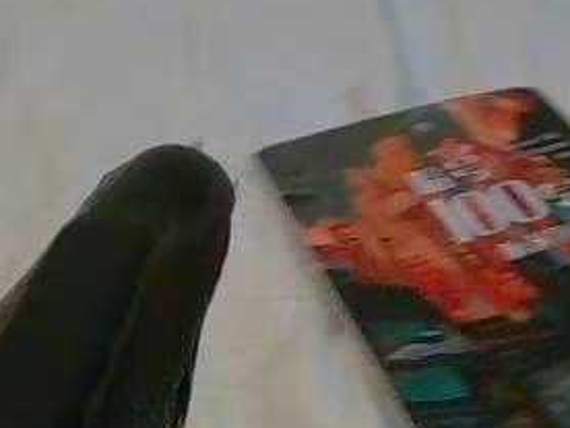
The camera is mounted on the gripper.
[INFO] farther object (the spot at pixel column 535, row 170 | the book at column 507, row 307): the spot at pixel column 535, row 170
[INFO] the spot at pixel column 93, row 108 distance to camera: 396 mm
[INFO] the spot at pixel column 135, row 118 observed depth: 390 mm
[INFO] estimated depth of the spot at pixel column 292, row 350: 293 mm
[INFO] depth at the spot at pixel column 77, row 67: 423 mm
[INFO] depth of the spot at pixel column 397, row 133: 369 mm
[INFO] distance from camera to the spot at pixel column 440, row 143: 364 mm
